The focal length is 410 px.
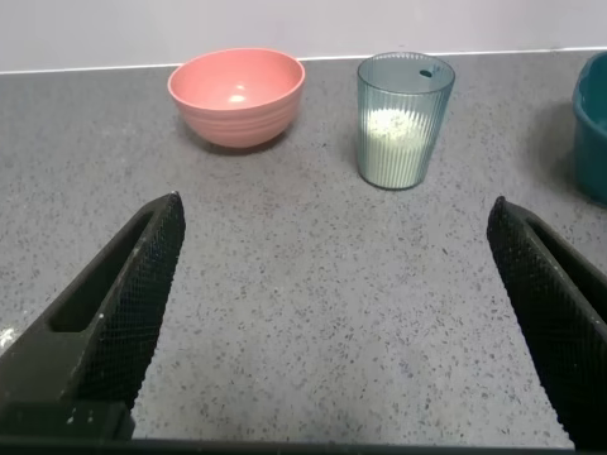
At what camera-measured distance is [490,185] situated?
40.6 cm

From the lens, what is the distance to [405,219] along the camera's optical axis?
378 mm

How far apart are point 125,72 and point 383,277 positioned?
20.91 inches

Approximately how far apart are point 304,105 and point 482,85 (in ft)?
0.803

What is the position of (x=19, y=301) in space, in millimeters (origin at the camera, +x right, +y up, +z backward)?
(-231, -60, -327)

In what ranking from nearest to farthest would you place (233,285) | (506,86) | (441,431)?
(441,431) → (233,285) → (506,86)

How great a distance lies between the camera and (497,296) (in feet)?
1.033

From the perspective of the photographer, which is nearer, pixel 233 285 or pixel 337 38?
pixel 233 285

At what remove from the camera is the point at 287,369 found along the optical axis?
28.0 centimetres

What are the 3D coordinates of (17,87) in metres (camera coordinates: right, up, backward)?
(-0.433, 0.211, -0.605)

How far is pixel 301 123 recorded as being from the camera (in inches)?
19.78

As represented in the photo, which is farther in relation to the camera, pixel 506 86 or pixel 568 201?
pixel 506 86

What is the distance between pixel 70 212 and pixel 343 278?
10.96 inches

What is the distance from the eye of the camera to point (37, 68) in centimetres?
64.5

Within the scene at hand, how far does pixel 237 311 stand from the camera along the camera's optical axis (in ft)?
1.030

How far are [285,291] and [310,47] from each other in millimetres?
443

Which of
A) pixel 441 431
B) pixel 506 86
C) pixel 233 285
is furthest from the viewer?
pixel 506 86

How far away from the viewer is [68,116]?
538 millimetres

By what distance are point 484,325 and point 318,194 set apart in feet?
0.630

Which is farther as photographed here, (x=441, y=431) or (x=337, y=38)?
(x=337, y=38)

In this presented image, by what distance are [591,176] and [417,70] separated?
18.3 cm

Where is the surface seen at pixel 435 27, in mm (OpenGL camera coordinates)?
(195, 296, -601)

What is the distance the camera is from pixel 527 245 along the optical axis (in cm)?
10.2
